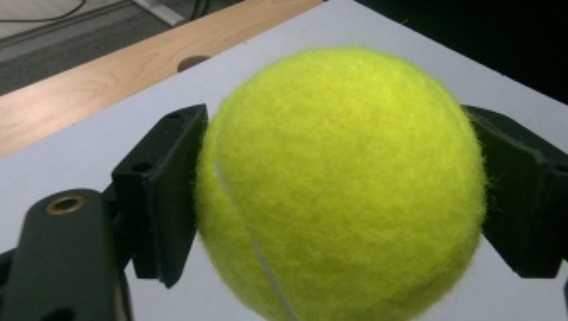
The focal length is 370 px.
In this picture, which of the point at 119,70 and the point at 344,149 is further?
the point at 119,70

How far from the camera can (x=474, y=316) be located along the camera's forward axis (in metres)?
0.236

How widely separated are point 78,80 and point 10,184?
0.154 meters

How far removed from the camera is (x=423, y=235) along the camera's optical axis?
2.83 inches

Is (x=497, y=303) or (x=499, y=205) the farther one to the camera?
(x=497, y=303)

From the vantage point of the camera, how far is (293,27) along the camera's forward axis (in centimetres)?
46.1

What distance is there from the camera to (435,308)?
238 mm

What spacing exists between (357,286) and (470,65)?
45.9 cm

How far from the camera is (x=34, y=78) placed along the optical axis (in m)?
1.371

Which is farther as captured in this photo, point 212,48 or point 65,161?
point 212,48

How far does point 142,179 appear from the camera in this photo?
7.6cm

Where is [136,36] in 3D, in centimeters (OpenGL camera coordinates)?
(-63.5, 53.6, -162.2)

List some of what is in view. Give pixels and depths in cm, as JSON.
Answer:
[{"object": "ball", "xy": [342, 191], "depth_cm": 7.0}]

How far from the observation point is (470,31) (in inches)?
40.26

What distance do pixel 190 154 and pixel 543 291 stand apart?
0.281 metres

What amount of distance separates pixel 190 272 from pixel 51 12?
188.1cm

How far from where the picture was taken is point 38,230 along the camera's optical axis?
0.068 m

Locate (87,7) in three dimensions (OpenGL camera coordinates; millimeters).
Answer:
(-901, 703, -1739)
